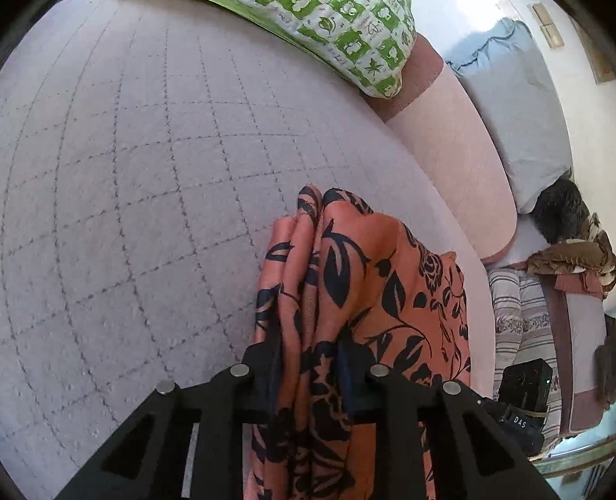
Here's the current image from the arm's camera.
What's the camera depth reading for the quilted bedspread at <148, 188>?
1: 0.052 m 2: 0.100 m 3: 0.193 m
2
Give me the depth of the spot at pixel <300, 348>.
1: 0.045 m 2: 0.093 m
2
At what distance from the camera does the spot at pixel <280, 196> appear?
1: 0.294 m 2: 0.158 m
2
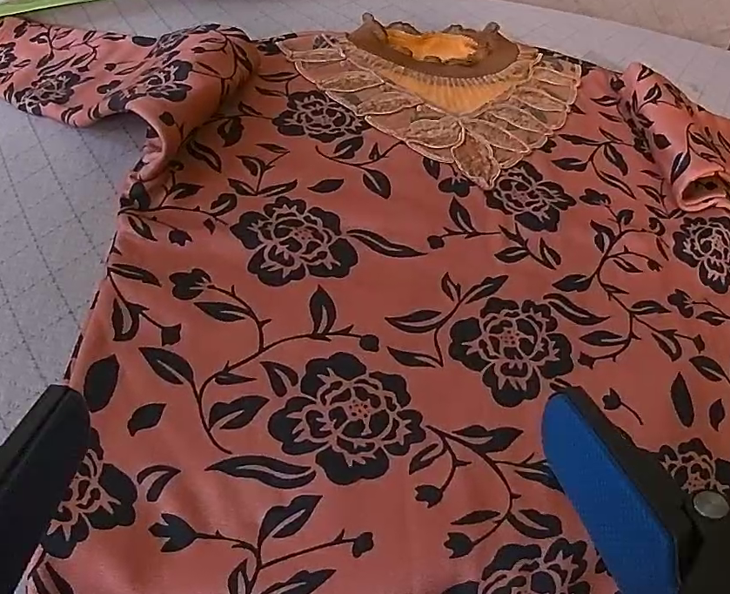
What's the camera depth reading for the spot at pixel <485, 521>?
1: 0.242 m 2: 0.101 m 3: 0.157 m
1
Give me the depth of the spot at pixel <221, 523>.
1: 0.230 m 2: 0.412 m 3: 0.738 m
1
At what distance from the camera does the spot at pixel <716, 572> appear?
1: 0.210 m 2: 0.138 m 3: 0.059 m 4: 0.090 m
3
